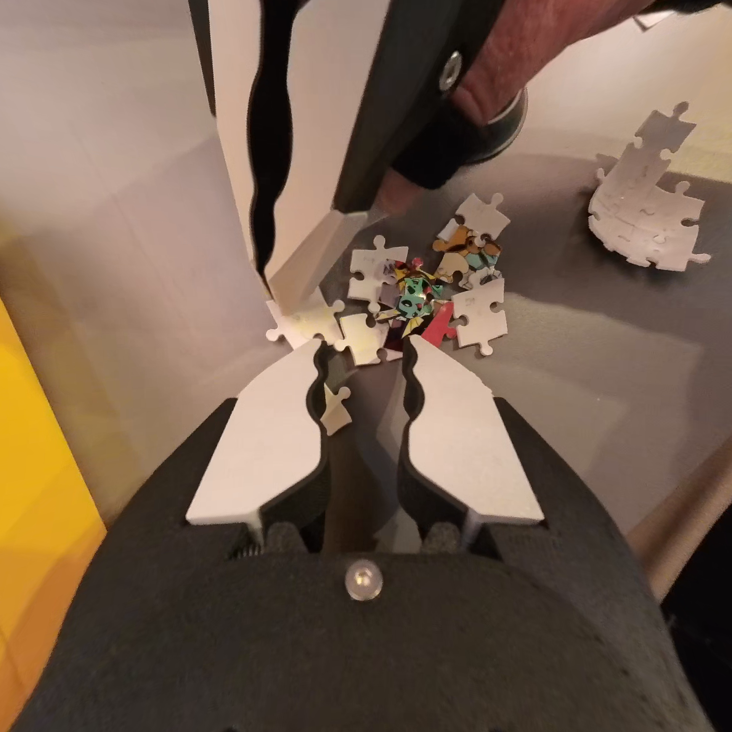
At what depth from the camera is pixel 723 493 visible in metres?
0.15

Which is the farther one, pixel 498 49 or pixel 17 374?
pixel 17 374

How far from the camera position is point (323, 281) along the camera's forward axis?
150 millimetres

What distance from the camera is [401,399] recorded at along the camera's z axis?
146 mm

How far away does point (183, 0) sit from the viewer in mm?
167

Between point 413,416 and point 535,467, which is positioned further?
point 413,416

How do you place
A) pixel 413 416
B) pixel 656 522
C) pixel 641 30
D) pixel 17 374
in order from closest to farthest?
pixel 413 416 < pixel 17 374 < pixel 656 522 < pixel 641 30

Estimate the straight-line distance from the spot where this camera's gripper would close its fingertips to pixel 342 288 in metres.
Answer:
0.03

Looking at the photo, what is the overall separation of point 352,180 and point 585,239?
0.15 meters

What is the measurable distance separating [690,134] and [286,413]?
0.912ft

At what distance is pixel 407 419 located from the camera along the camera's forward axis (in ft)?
0.47

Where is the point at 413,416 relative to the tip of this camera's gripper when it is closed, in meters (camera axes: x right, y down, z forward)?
(0.015, 0.027, -0.042)

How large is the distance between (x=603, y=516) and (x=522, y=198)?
165mm

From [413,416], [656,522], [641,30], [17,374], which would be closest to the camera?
[413,416]

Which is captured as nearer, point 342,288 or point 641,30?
point 342,288

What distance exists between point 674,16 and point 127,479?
1.327ft

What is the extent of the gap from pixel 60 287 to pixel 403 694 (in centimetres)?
19.2

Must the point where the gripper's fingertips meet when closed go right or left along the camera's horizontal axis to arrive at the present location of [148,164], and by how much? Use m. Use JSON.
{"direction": "left", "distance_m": 0.108}

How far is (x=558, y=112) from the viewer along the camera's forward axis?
176 mm

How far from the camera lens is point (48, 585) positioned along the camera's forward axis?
93 millimetres

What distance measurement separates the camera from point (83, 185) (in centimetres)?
14.8

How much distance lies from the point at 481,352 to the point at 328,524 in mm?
107

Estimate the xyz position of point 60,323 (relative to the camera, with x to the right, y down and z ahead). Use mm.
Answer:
(-137, -19, 138)

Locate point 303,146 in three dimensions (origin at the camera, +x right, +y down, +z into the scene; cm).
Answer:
(-1.7, -5.8, 8.1)

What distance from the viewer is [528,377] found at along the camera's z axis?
0.500 ft

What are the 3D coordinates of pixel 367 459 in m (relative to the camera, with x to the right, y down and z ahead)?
(0.001, 0.043, 0.140)

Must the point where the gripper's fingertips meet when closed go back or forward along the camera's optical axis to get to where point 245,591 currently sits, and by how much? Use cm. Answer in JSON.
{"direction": "back", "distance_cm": 9.5}
